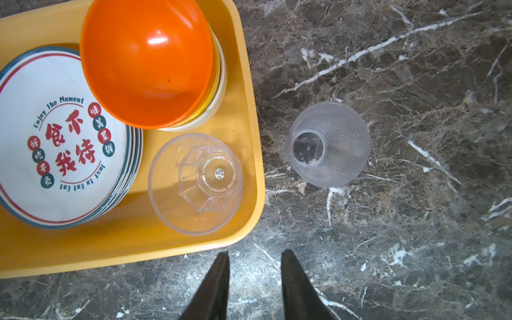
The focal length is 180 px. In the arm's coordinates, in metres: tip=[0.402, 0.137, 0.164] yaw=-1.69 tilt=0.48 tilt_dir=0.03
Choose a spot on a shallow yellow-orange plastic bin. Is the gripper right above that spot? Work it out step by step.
Shallow yellow-orange plastic bin: at (128, 236)
Where the gripper would land: (260, 214)
Gap right in the image ≈ -0.165 m
Gap up in the image ≈ -0.037 m
Image right, in the arm's axes = (cos(yaw), sin(yaw)) = (cos(-1.69), sin(-1.69)) = (-0.119, -0.993)
Image up, in the arm's axes = (-sin(yaw), cos(yaw)) = (0.993, -0.119)
Move = gap right × image right + gap up × image up = -0.165 × (-0.119, -0.993) + (-0.037) × (0.993, -0.119) = (-0.017, 0.168) m
Goal = tip + move = (0.402, 0.137) + (-0.017, 0.168) = (0.385, 0.305) m
Length of the move = √((-0.017)² + 0.168²) = 0.169 m
Lined up (within 0.02 m)? 0.169 ≥ 0.02, so no
